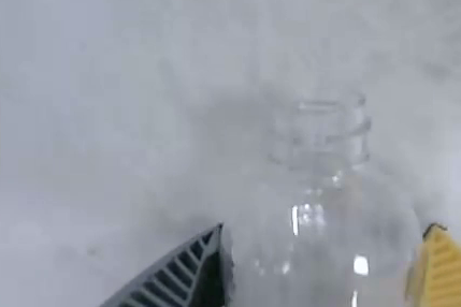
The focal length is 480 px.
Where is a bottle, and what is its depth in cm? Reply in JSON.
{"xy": [319, 248], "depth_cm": 10.6}
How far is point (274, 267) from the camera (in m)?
0.106
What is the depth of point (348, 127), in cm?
11.9
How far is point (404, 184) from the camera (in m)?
0.130
